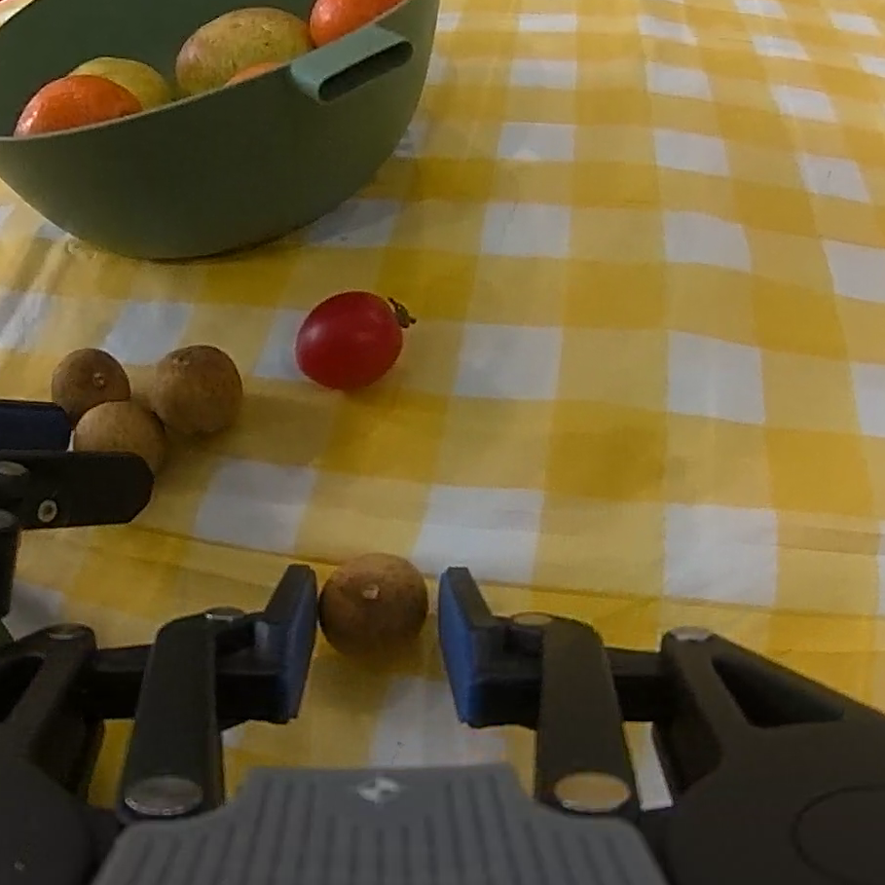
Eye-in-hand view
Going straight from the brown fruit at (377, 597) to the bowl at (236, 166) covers 13.1cm.
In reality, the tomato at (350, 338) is 2.9cm wide.
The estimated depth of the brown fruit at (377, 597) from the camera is 14.6cm.
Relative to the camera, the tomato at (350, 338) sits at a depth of 20.3cm.
